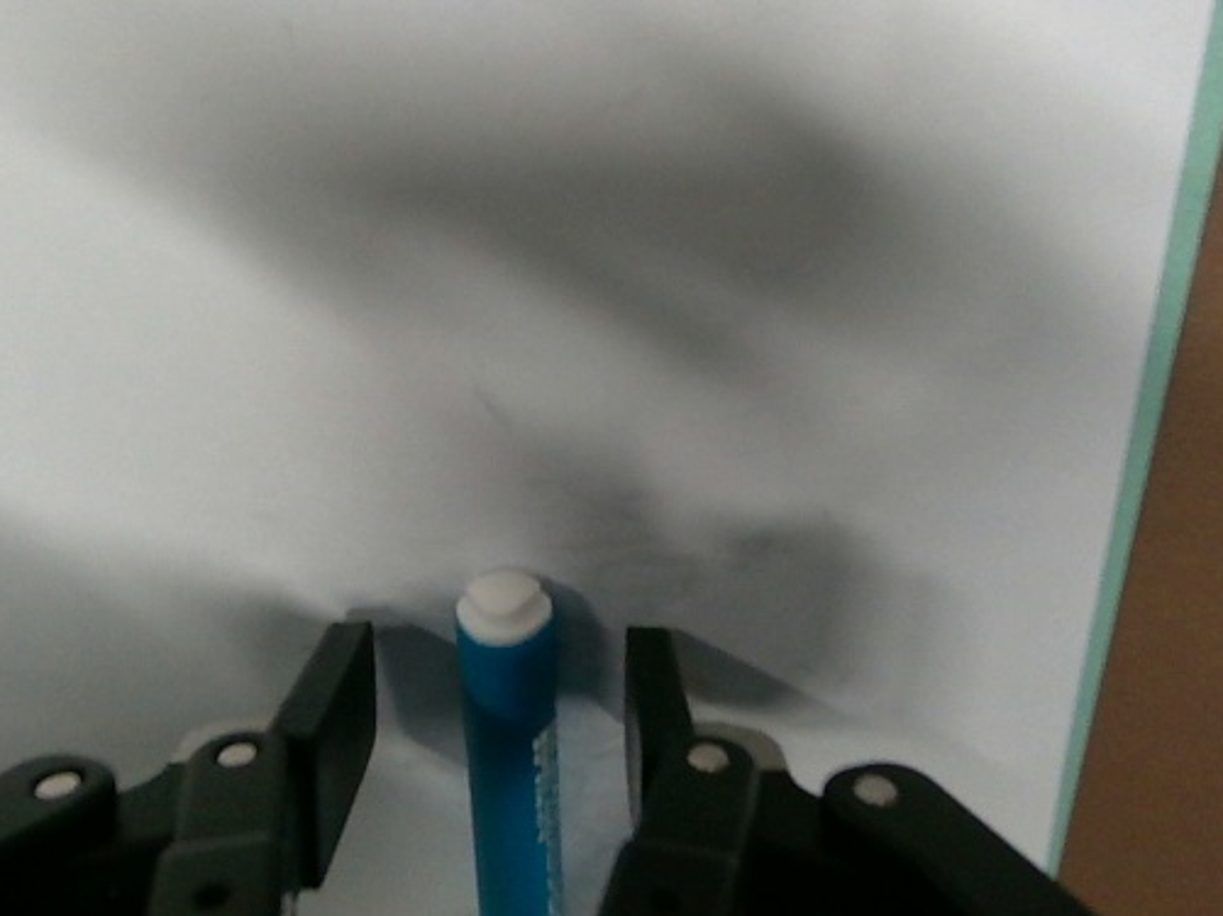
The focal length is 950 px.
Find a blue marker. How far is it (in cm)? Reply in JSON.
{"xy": [508, 777], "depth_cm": 14.9}
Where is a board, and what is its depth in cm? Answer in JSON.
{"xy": [516, 116], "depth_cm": 13.5}
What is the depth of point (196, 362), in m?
0.151
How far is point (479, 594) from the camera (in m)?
0.148
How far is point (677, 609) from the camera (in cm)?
15.6
